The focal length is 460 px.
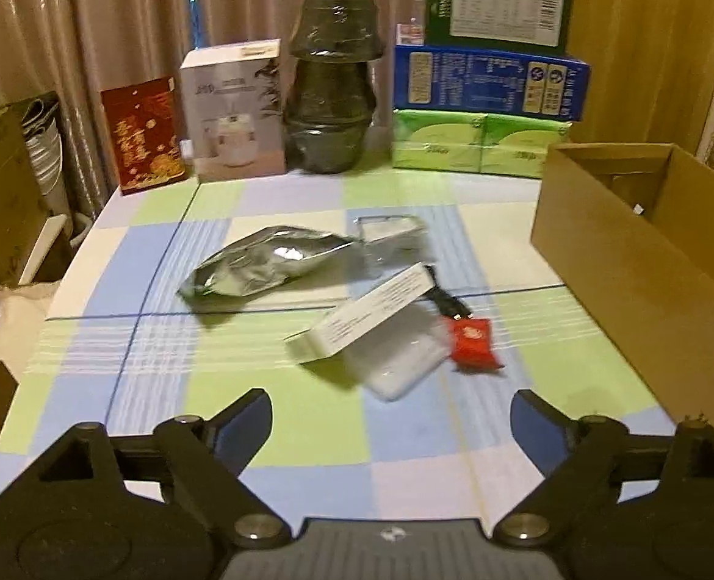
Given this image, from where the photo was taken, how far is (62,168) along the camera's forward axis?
138.2 centimetres

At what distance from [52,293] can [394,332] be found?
845 mm

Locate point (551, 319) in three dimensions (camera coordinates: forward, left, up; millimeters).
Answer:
(419, -191, -29)

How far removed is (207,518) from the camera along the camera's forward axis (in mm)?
64

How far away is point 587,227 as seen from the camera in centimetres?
39.4

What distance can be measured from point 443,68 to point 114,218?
495 millimetres

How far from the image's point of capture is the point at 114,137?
1.793 ft

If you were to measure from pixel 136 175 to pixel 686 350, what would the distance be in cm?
69.4

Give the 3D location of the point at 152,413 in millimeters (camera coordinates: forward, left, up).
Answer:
(342, 171, -102)

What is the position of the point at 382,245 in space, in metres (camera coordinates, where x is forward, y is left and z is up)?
(0.466, -0.026, 0.046)

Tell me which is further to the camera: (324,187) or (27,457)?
(324,187)

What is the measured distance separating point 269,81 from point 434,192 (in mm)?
269

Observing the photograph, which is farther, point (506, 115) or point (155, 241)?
point (506, 115)

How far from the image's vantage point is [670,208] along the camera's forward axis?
493 millimetres

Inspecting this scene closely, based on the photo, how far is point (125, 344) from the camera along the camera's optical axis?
0.400 m

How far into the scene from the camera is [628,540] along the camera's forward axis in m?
0.049

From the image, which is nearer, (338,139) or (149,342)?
(149,342)

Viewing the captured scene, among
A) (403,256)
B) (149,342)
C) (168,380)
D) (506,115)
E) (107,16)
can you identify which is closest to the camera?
(168,380)

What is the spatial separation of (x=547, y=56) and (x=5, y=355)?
110.7 cm

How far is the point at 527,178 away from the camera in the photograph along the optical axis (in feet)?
2.087

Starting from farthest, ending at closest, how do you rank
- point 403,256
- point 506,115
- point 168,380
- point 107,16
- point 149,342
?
point 107,16 → point 506,115 → point 403,256 → point 149,342 → point 168,380

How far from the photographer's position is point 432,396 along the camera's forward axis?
35.6 centimetres

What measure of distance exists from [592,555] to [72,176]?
1.845m
